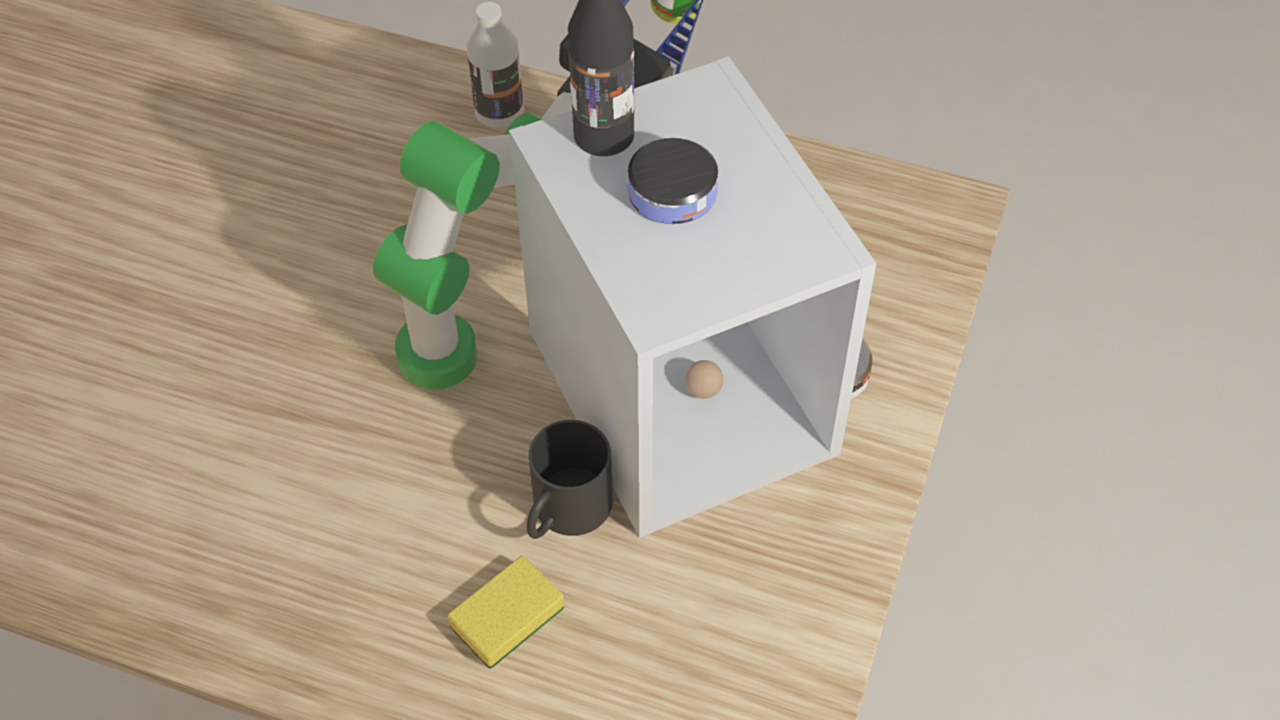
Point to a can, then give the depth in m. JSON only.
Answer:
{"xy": [672, 180], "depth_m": 1.460}

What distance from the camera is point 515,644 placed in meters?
1.578

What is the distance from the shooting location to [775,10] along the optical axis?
10.711ft

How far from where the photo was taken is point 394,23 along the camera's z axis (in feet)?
10.652

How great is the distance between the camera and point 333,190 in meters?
1.942

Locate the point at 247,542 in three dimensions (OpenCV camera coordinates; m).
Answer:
(-0.413, 0.192, 1.658)

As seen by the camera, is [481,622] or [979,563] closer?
[481,622]

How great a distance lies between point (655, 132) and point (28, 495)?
2.561 feet

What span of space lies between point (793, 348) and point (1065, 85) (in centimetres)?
168.4

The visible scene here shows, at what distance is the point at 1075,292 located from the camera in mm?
2835

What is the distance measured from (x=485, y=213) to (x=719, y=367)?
0.383 m

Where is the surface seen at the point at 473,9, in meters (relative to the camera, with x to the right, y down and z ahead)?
(-0.346, -0.727, 3.270)

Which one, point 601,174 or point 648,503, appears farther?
point 648,503

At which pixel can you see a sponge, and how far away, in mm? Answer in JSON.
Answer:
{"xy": [506, 611], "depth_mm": 1579}

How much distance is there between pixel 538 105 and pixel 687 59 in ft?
3.977

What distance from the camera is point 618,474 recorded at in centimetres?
164.5

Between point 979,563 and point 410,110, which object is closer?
point 410,110

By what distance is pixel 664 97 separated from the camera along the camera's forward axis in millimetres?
1571

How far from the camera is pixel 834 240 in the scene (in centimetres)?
146.3
